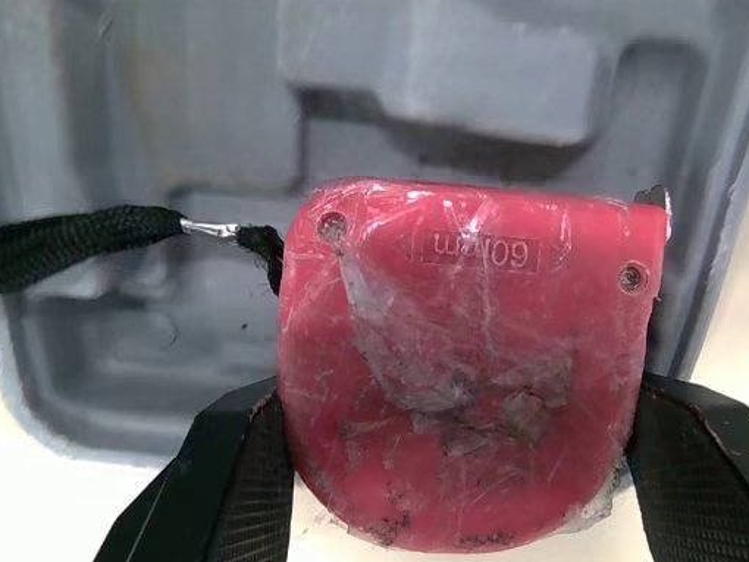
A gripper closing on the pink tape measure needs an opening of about 5.5 centimeters.
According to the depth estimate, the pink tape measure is 8.4 centimeters from the camera.
